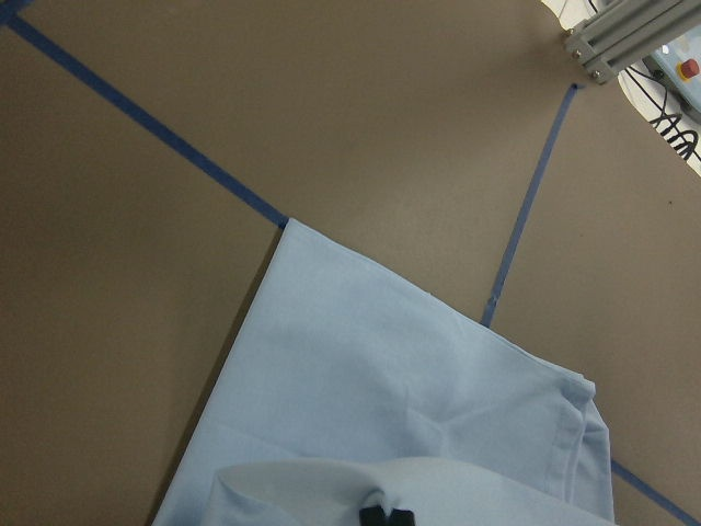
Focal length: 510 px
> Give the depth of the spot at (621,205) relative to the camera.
0.560 m
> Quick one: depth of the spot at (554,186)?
0.515 m
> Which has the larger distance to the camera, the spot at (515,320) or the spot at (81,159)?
the spot at (515,320)
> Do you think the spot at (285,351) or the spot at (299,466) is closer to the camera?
the spot at (299,466)
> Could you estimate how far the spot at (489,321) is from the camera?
0.435 m
